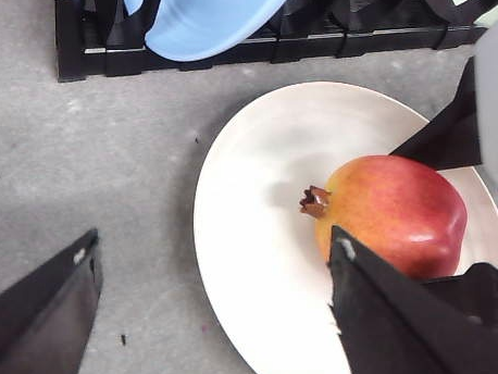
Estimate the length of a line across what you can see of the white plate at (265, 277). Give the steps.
Physical size ≈ 18.6 cm
Opposite edges: (252, 367), (331, 83)
Size in the image = √((331 - 252)² + (367 - 83)²) = 295 px
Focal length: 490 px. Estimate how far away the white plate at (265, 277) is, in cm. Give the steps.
Distance from the camera = focal length · physical size / size in the image = 490 · 18.6 / 295 = 30.9 cm
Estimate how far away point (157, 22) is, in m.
0.313
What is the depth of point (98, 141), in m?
0.304
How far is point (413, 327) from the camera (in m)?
0.081
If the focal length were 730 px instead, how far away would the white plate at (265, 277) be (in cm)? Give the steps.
Distance from the camera = focal length · physical size / size in the image = 730 · 18.6 / 295 = 46.0 cm
